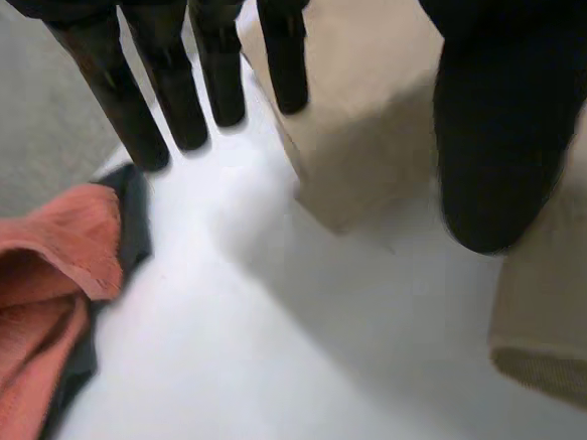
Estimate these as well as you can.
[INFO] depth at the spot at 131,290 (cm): 26.9
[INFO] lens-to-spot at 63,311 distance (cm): 26.5
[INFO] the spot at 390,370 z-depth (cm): 13.5
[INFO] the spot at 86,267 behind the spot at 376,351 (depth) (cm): 9.8
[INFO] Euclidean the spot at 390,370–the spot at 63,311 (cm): 23.0
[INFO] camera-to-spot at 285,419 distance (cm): 14.4
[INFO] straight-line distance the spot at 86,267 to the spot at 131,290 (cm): 3.9
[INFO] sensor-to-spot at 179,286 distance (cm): 23.4
